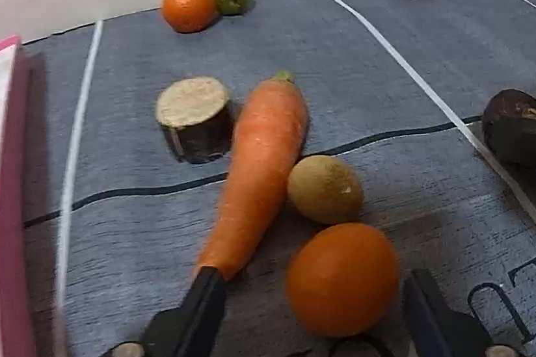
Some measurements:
| the orange at (343, 281) width | 0.037 metres |
| the orange at (343, 281) z distance from camera | 0.109 metres |
